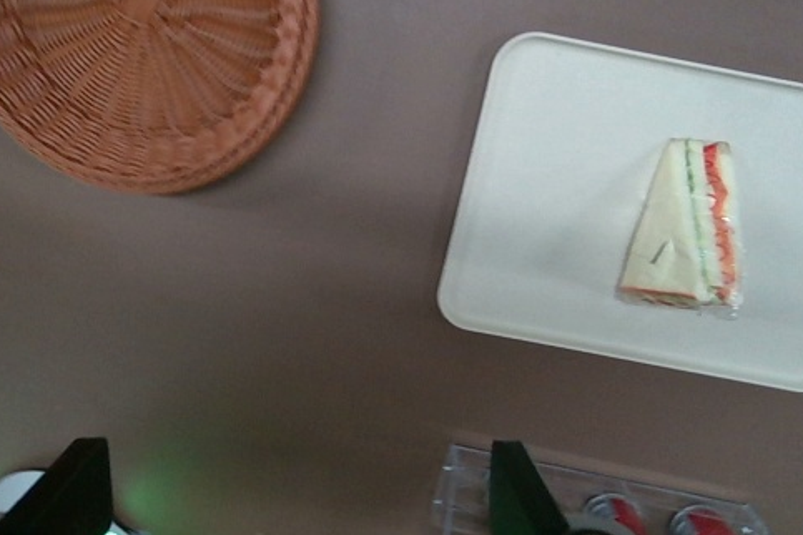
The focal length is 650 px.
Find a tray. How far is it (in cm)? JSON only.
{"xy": [579, 115], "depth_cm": 53.6}
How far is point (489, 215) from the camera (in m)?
0.567
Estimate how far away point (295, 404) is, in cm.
64.1
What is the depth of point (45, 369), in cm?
65.0
